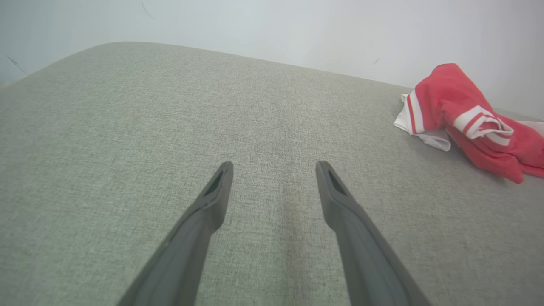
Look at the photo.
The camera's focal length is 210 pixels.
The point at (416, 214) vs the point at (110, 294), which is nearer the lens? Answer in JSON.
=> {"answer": "point at (110, 294)"}
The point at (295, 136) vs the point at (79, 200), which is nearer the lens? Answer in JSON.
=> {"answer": "point at (79, 200)"}
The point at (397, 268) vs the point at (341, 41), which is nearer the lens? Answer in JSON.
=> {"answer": "point at (397, 268)"}
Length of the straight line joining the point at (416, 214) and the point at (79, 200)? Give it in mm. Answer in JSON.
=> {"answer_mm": 251}
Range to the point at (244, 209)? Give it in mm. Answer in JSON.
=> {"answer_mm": 147}
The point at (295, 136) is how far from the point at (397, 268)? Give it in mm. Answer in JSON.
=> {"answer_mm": 159}
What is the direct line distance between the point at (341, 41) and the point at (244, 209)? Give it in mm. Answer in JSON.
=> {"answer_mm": 530}
